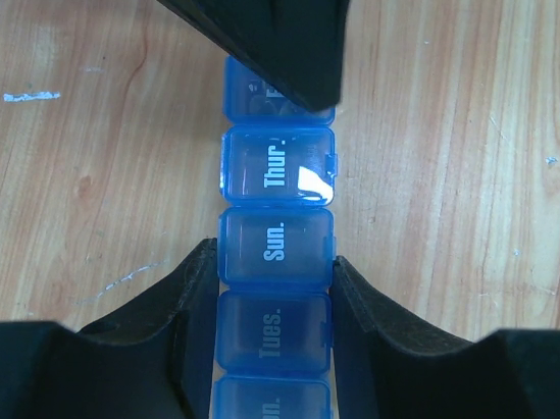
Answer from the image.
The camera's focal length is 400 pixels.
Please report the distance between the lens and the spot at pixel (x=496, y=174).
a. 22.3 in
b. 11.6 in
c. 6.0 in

c.

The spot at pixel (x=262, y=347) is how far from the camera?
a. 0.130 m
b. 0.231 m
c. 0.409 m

a.

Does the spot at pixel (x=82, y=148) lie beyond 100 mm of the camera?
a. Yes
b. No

a.

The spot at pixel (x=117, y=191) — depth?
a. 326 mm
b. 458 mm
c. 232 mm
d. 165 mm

d.

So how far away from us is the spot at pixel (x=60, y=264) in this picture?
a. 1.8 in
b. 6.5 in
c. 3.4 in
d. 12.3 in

b.

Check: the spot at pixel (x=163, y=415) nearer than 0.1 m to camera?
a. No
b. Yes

b.

